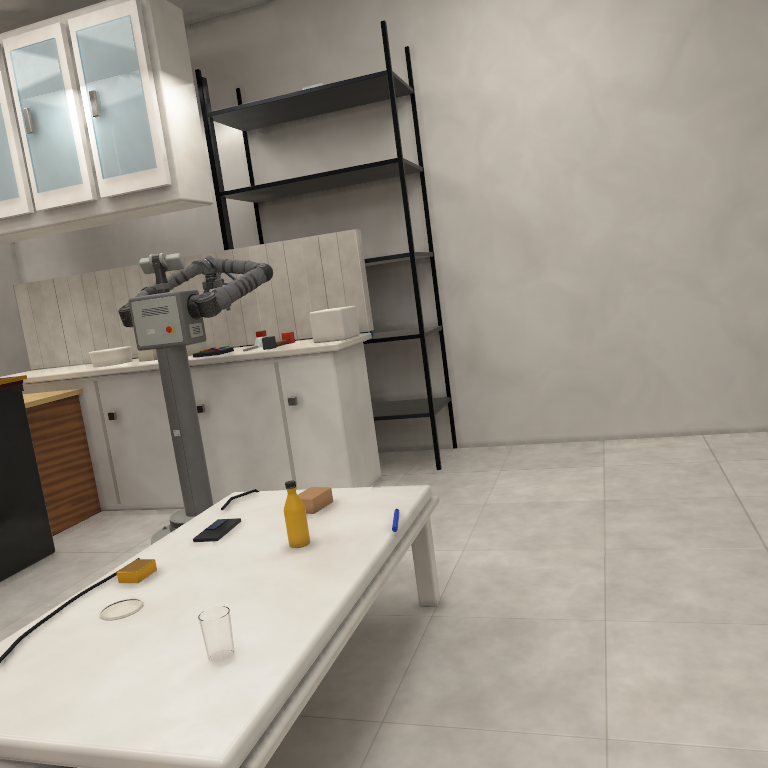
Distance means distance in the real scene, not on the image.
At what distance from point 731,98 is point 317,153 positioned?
2.603 m

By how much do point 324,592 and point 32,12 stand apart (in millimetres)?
4451

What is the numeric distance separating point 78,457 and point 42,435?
315mm

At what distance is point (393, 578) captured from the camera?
285.1 cm

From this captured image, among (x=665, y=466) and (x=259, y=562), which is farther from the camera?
(x=665, y=466)

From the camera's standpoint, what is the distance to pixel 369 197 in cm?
473.4

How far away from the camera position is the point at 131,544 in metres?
3.725

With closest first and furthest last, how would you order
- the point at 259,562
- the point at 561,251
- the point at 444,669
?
1. the point at 259,562
2. the point at 444,669
3. the point at 561,251

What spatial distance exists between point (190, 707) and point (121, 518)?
317.9 cm

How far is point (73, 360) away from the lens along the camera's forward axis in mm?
4929

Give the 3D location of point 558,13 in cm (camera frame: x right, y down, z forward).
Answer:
(106.1, -225.2, 418.8)

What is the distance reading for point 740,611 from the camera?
224.4cm

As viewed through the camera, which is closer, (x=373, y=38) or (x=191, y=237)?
(x=373, y=38)

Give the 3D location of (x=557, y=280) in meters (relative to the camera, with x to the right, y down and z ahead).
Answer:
(1.124, -0.670, 4.461)

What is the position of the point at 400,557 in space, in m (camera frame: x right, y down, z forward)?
(0.050, 0.522, 2.072)

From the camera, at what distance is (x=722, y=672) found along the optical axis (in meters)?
1.941

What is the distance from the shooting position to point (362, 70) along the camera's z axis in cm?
459.7

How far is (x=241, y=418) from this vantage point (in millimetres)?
4015

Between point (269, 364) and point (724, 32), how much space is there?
3.225 meters

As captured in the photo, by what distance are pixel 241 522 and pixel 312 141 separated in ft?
10.570

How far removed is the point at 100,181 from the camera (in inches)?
165.01

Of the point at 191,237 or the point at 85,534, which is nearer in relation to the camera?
the point at 85,534

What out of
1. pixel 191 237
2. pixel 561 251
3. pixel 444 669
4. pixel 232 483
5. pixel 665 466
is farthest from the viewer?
pixel 191 237
